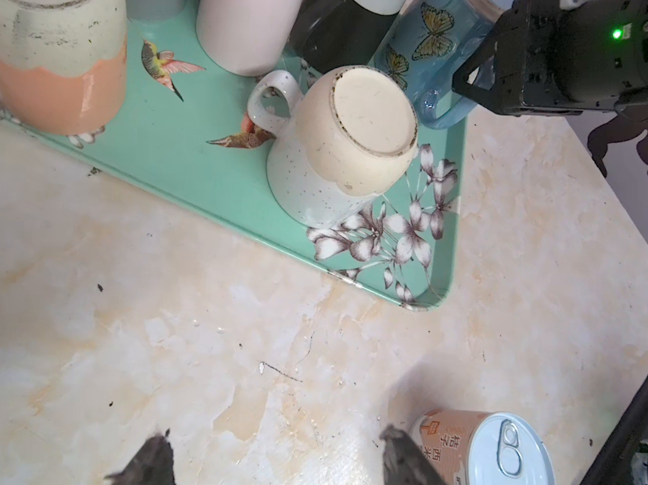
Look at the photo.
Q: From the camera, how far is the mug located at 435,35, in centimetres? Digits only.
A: 35.4
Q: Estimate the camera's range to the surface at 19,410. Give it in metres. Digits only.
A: 0.207
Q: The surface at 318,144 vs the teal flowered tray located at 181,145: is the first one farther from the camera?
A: No
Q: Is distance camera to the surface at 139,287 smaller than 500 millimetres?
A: Yes
